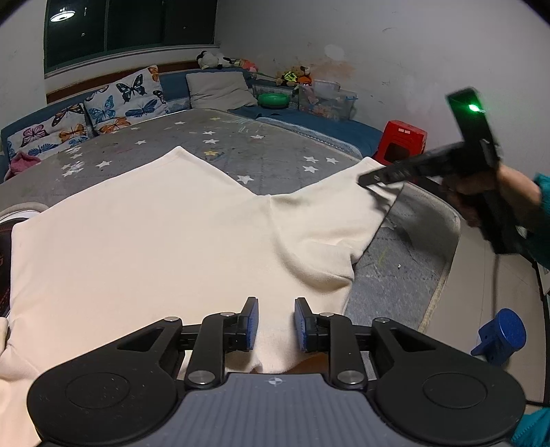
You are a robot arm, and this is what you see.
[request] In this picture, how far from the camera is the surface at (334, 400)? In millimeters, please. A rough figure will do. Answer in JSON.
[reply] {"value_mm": 52}
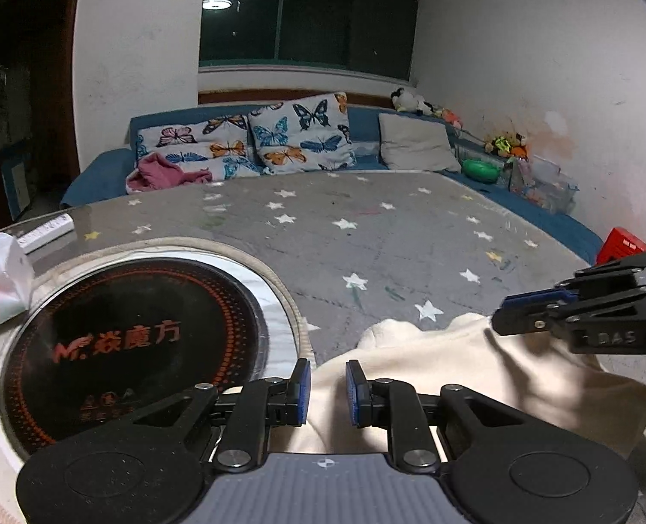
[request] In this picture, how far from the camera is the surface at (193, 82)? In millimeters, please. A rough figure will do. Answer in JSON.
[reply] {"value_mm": 1538}
